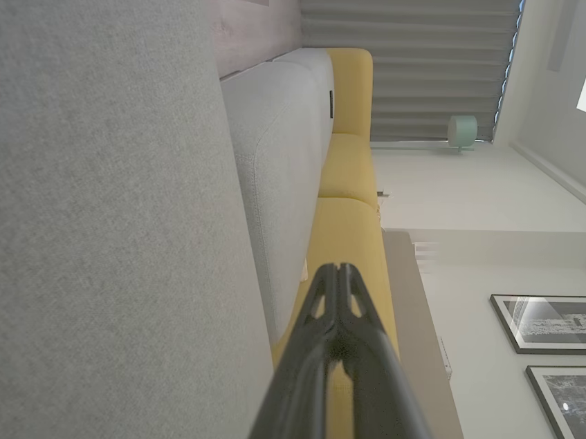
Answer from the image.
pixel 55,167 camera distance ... 0.155 m.
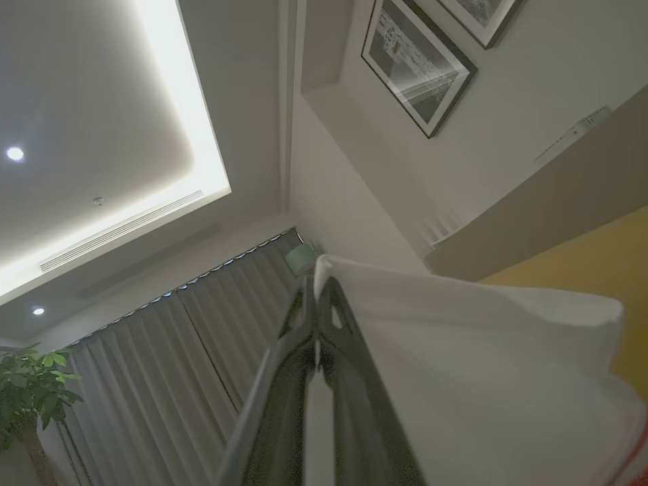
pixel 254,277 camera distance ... 3.692 m.
